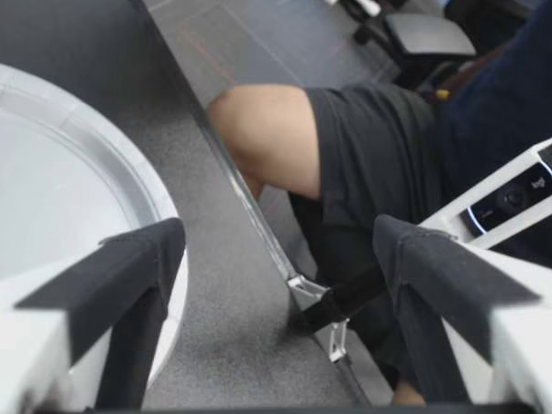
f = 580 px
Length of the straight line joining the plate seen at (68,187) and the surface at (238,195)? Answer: Around 5.5 inches
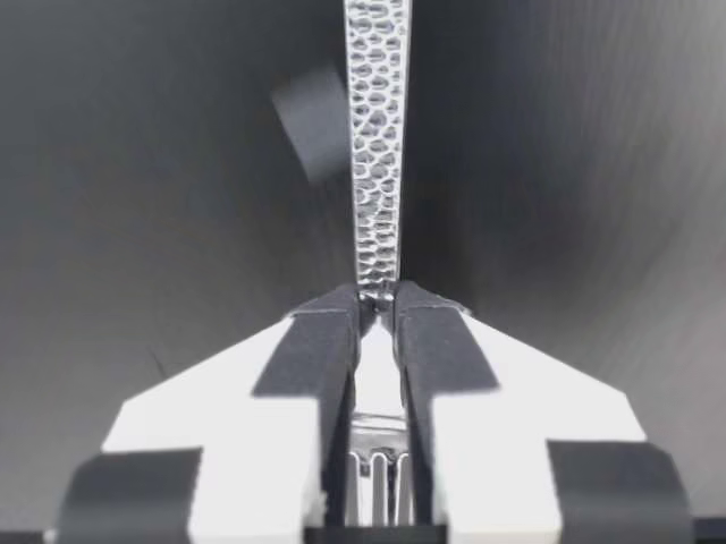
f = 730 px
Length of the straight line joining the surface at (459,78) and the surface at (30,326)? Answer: Around 5.8 inches
